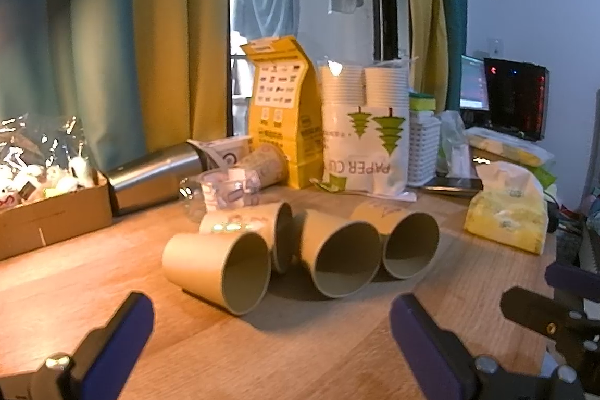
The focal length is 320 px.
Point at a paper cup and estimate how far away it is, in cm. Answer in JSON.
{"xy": [240, 259], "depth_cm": 29.5}
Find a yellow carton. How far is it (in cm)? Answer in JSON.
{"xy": [284, 115], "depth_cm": 51.5}
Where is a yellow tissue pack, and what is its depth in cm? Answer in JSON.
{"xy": [507, 214], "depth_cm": 33.0}
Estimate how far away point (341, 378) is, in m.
0.19
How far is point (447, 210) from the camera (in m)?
0.44
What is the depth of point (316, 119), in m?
0.52
